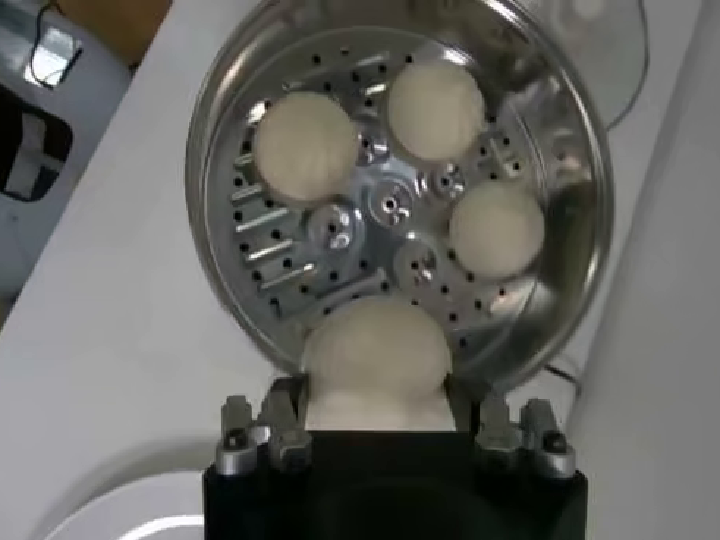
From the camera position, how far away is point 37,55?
3.090ft

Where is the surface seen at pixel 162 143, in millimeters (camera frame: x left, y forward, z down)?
(202, 493, -129)

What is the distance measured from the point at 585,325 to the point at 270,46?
19.08 inches

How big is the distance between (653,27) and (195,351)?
730 mm

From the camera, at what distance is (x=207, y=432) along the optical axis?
48.0cm

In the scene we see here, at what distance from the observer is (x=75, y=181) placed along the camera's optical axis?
91.2 cm

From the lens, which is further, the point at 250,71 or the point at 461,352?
the point at 461,352

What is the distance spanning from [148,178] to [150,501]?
0.310 m

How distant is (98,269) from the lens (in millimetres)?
468

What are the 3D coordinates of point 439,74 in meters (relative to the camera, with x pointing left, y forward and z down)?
(-0.059, 0.366, -0.147)

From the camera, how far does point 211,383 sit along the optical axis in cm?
48.5

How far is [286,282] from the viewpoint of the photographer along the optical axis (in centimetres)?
36.3

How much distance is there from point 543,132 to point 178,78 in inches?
14.35

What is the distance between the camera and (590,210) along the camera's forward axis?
36.4 centimetres

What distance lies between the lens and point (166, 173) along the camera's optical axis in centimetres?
49.2

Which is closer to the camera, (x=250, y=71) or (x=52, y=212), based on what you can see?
(x=250, y=71)

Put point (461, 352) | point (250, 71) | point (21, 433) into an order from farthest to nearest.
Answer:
1. point (21, 433)
2. point (461, 352)
3. point (250, 71)

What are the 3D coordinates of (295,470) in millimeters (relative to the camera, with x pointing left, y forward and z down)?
(19, 144, 60)

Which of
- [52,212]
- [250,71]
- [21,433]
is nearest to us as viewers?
[250,71]

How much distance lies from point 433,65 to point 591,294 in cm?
20.7

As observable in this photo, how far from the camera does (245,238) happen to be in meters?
0.356

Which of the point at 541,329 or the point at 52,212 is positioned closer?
the point at 541,329

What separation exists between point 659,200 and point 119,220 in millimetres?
645
